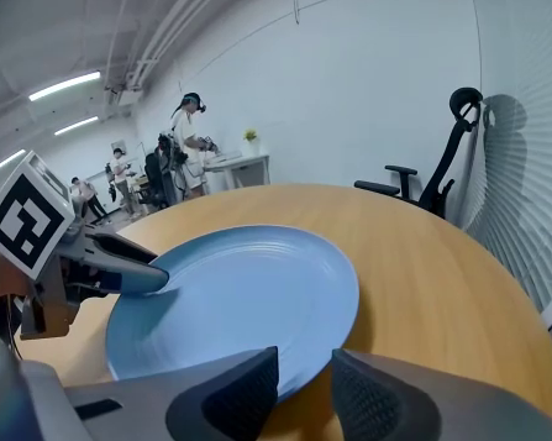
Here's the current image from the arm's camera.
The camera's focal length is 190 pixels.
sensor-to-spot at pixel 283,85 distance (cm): 174.8
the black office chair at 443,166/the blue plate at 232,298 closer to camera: blue plate
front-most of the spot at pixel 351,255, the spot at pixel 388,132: spot at pixel 351,255
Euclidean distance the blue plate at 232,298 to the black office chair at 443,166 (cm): 101.0
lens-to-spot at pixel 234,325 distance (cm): 14.8
